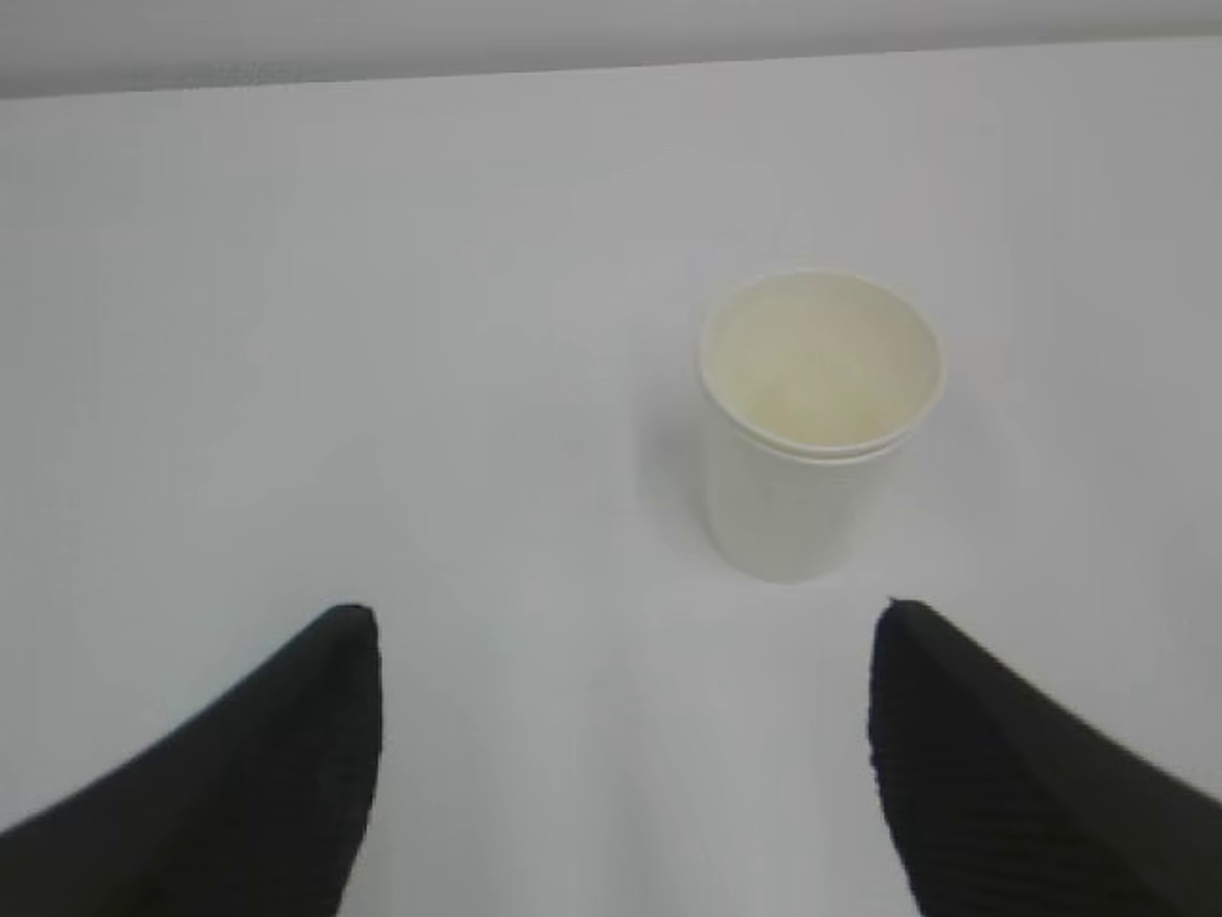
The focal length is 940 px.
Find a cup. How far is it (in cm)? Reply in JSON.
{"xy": [821, 367], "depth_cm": 30.6}
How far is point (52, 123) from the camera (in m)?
0.510
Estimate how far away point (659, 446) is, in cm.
36.3
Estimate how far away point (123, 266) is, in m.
0.434
